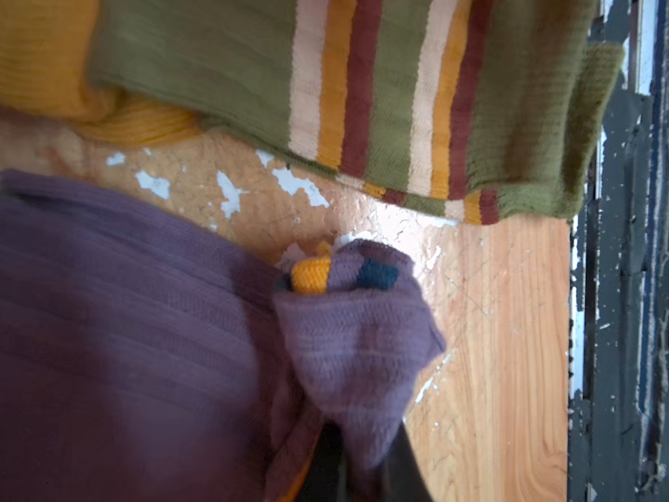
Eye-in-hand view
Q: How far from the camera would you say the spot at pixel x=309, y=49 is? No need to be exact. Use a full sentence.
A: Measured from the camera, the spot at pixel x=309, y=49 is 9 cm away.
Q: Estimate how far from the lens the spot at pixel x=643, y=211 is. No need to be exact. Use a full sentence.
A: The spot at pixel x=643, y=211 lies at roughly 15 cm from the camera.
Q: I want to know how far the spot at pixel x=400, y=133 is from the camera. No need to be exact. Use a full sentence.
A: The camera depth at the spot at pixel x=400, y=133 is 10 cm.
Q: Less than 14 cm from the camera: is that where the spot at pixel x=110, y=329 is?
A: Yes
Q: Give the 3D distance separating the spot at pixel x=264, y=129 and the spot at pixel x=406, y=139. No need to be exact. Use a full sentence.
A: The 3D distance between the spot at pixel x=264, y=129 and the spot at pixel x=406, y=139 comes to 5 cm.
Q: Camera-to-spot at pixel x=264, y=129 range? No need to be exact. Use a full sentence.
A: Measured from the camera, the spot at pixel x=264, y=129 is 9 cm away.
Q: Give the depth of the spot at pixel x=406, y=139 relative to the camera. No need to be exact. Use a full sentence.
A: From the lens, the spot at pixel x=406, y=139 is about 10 cm away.
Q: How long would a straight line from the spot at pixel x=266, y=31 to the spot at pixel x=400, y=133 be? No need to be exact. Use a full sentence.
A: In the real scene, the spot at pixel x=266, y=31 and the spot at pixel x=400, y=133 are separated by 5 cm, point to point.
